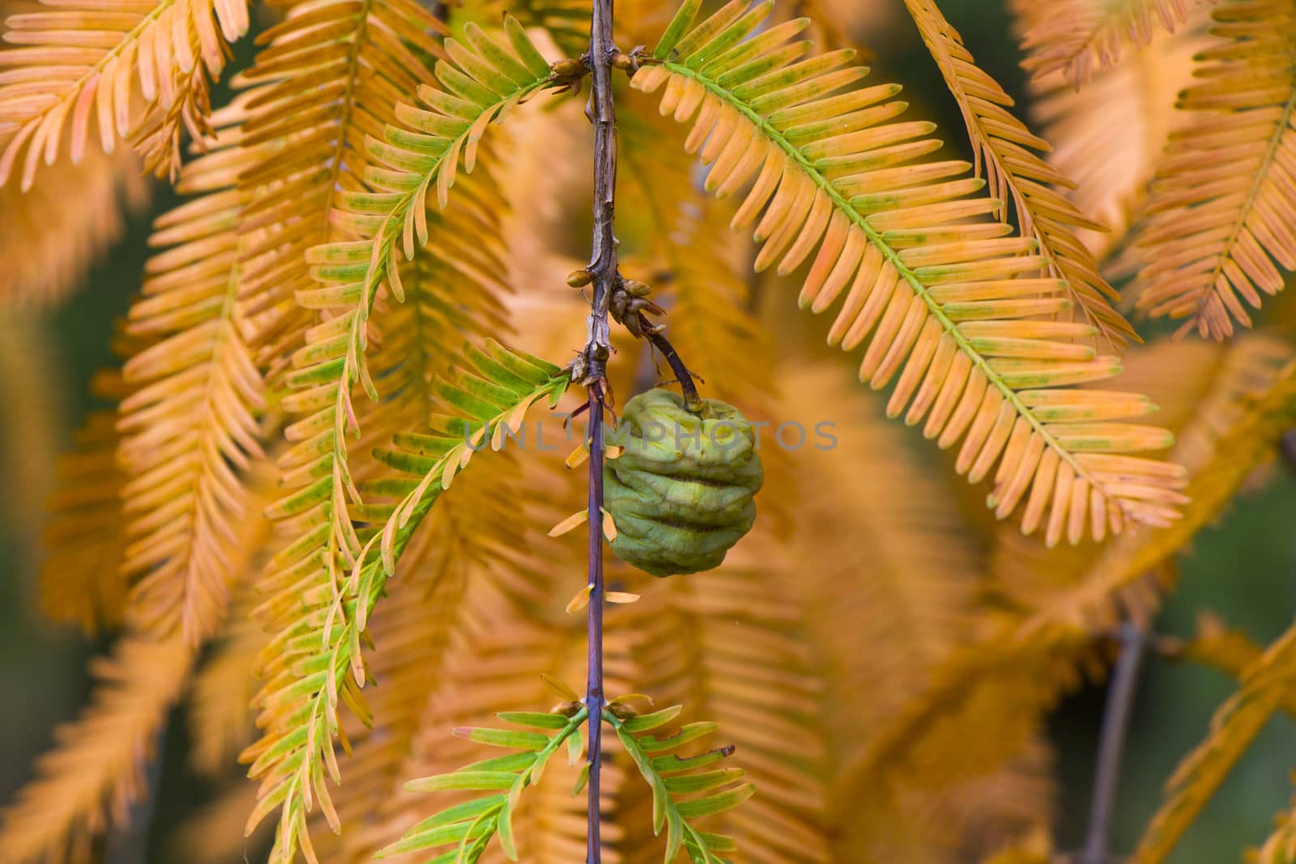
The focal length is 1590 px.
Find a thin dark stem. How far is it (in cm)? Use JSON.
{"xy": [677, 368], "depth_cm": 17.5}
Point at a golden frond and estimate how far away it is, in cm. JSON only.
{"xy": [188, 408], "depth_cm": 21.6}
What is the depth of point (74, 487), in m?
0.257
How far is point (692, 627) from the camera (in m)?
0.276
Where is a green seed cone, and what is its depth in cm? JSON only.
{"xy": [680, 483], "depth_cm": 16.9}
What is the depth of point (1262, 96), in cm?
20.5
